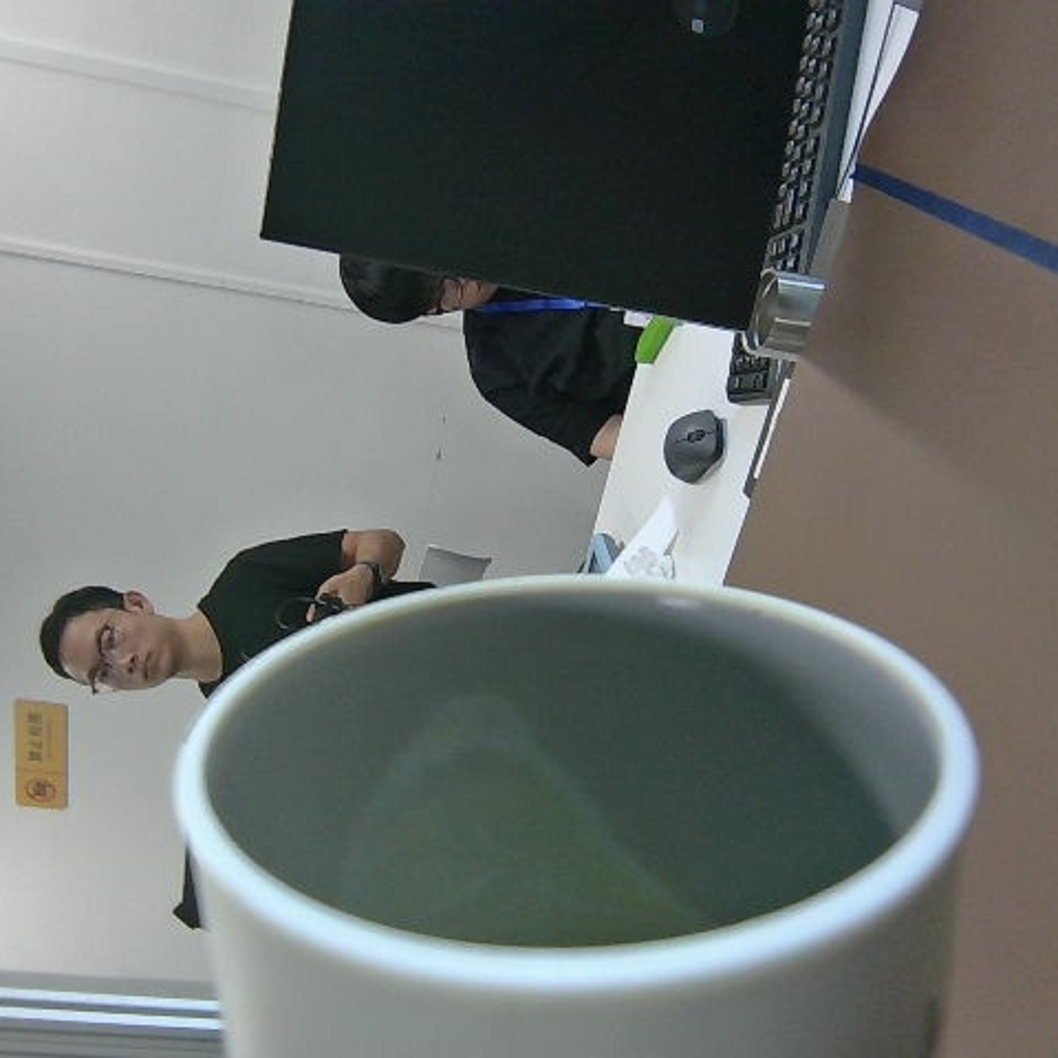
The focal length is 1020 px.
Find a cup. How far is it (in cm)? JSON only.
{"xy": [530, 816], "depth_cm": 14.8}
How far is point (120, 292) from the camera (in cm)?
250.2
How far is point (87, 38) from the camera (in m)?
2.308
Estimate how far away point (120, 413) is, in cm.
260.8
